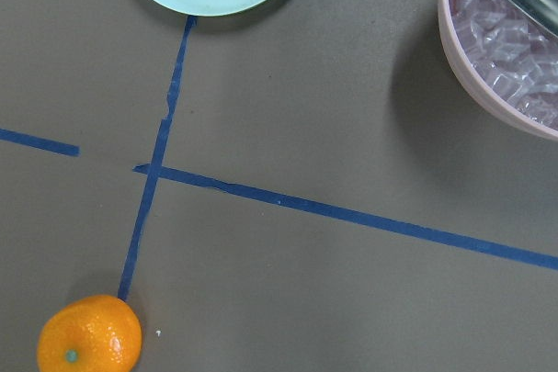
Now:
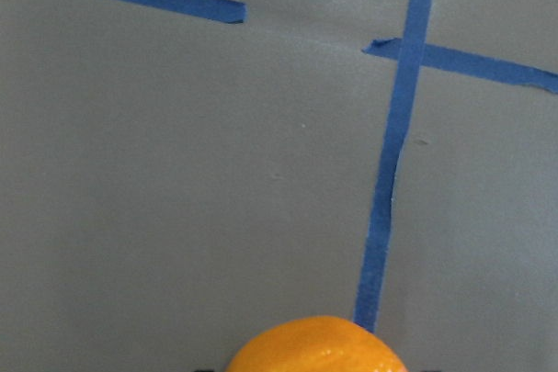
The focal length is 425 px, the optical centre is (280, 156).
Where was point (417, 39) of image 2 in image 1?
[158, 164]
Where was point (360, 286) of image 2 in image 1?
[121, 283]
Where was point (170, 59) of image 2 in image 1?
[44, 173]
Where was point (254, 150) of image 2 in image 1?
[78, 216]
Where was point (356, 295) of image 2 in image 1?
[118, 287]
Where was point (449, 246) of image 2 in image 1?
[164, 266]
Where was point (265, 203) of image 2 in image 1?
[81, 241]
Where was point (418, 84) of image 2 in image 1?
[156, 187]
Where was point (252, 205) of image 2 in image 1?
[75, 242]
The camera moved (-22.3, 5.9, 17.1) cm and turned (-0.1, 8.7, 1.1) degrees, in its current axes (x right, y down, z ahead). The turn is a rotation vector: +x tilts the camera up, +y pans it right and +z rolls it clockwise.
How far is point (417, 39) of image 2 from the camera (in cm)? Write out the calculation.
In image 1: (158, 164)
Lens distortion: small
With the camera's turn undone = (158, 164) rotated by (0.1, -8.7, -1.1) degrees = (85, 167)
Parallax in x = 85 − 417 = -332 px
Pixels from centre = 85 − 280 = -195 px
Depth = (focal length × move right − pixels from centre × move ahead) / parallax = (425 × (-22.3) − (-195) × 17.1) / (-332) = (-9477.5 − (-3334.5)) / (-332) = -6143 / (-332) = 18.5 cm
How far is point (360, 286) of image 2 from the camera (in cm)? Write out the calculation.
In image 1: (121, 283)
Lens distortion: small
With the camera's turn undone = (121, 283) rotated by (0.1, -8.7, -1.1) degrees = (45, 295)
Parallax in x = 45 − 360 = -315 px
Pixels from centre = 45 − 280 = -235 px
Depth = (focal length × move right − pixels from centre × move ahead) / parallax = (425 × (-22.3) − (-235) × 17.1) / (-315) = (-9477.5 − (-4018.5)) / (-315) = -5459 / (-315) = 17.3 cm
